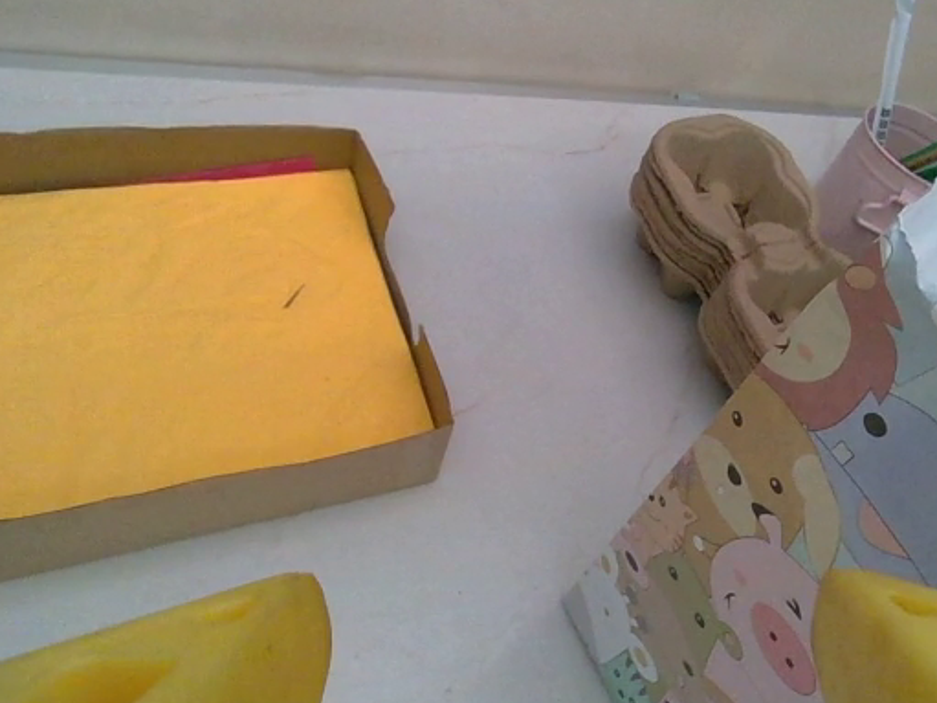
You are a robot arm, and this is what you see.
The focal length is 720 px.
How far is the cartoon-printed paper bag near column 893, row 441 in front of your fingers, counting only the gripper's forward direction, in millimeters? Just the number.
67
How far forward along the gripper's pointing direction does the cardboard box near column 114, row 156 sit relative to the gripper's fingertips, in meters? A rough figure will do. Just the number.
0.31
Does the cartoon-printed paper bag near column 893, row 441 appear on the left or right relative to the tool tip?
right
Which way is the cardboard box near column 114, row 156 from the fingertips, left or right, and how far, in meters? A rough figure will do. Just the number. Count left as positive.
+0.24
